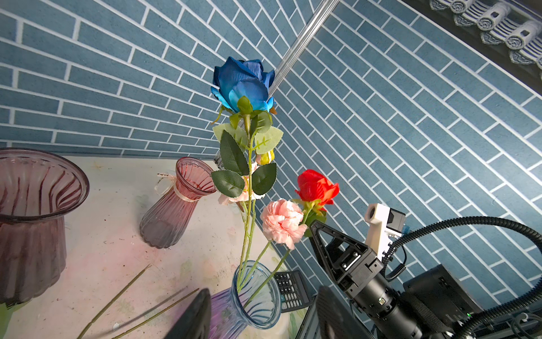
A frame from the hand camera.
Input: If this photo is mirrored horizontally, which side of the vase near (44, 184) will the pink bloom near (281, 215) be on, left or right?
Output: left
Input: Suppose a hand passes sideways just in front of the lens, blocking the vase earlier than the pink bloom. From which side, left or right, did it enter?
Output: left
